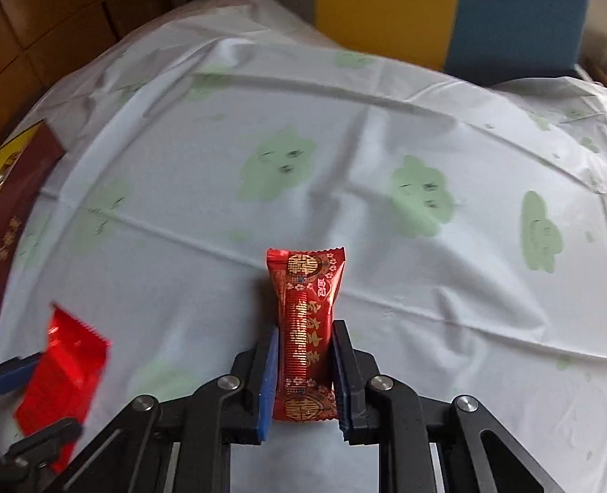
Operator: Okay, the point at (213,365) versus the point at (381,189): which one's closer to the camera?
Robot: the point at (213,365)
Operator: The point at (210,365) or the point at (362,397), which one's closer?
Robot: the point at (362,397)
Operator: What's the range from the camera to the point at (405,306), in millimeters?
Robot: 132 mm
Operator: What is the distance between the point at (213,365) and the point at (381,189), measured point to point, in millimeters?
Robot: 134 mm
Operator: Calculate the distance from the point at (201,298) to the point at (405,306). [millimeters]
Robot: 103 mm
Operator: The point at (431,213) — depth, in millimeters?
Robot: 156 mm
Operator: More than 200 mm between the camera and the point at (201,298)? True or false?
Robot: false
